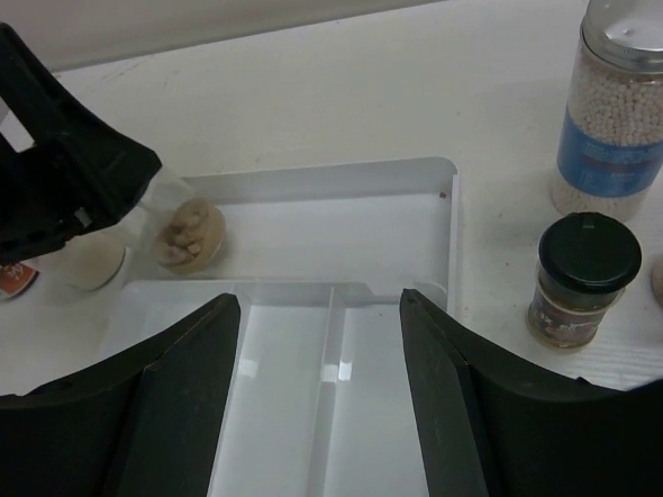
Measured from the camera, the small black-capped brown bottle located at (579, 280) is 19.2 centimetres away.
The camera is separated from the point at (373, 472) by 27.3 centimetres.
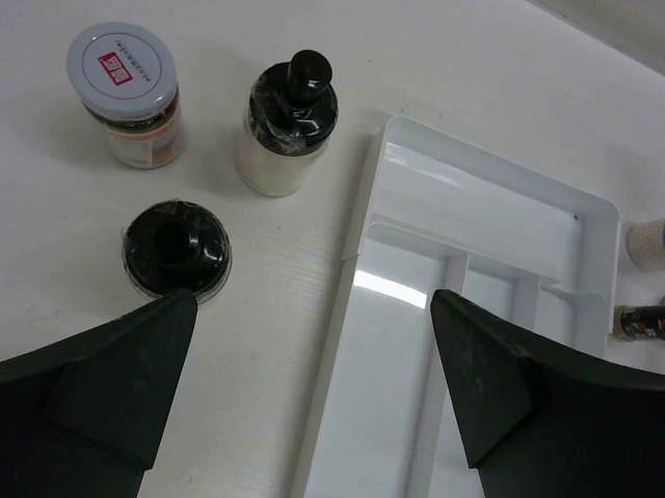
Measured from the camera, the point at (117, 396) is 9.7 centimetres away.
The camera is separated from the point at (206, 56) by 36.0 centimetres.
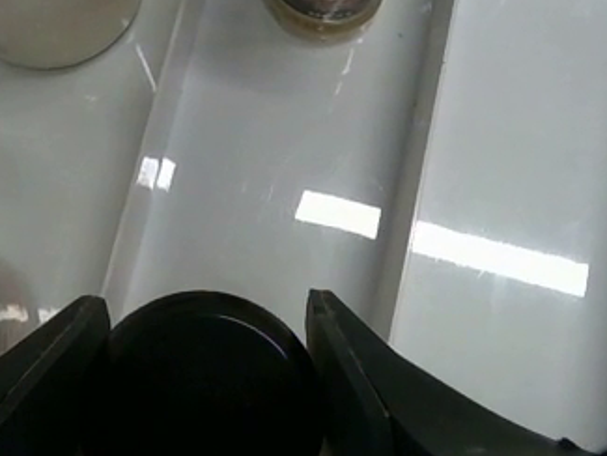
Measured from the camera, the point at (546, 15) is 26.0 centimetres away.
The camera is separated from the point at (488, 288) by 24.2 centimetres.
